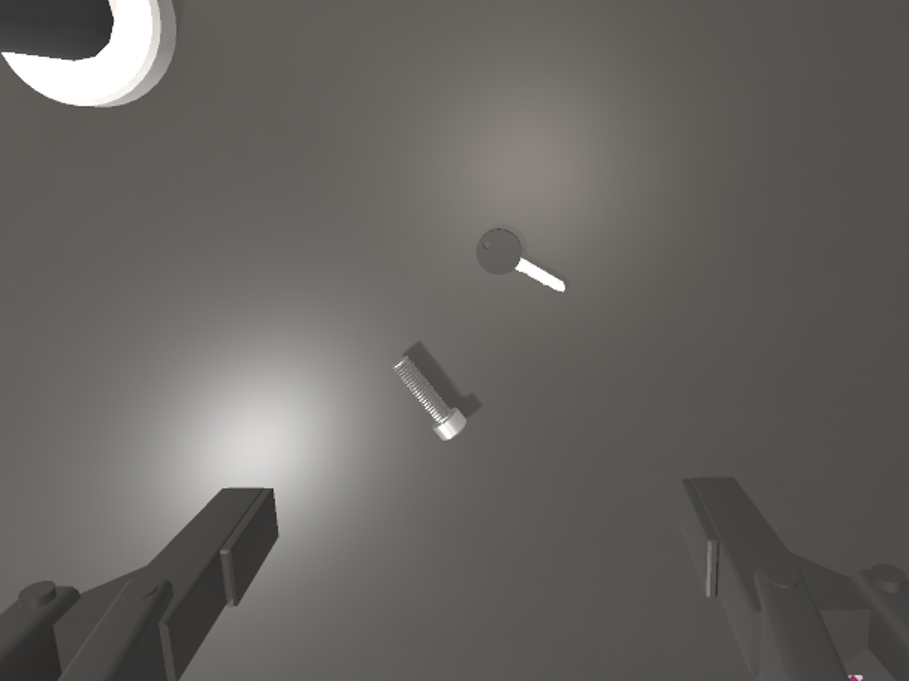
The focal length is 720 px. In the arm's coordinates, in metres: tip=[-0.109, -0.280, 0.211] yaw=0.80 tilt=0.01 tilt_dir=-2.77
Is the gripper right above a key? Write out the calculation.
Key: at (510, 257)
Where the gripper would land: (511, 254)
Offset right in the picture ≈ -0.001 m
Offset up in the picture ≈ -0.002 m
Picture right, in the arm's axes = (cos(yaw), sin(yaw)) = (cos(0.80), sin(0.80)) = (0.697, 0.717)
Picture up, in the arm's axes = (-sin(yaw), cos(yaw)) = (-0.717, 0.697)
Move = offset right · picture right + offset up · picture up = -0.001 · (0.697, 0.717) + (-0.002) · (-0.717, 0.697) = (0.001, -0.002) m
Target = tip + move = (-0.109, -0.280) + (0.001, -0.002) = (-0.108, -0.282) m
Length of the move = √(0.001² + (-0.002)²) = 0.002 m
Lined up (within 0.02 m)? 0.002 < 0.02, so yes
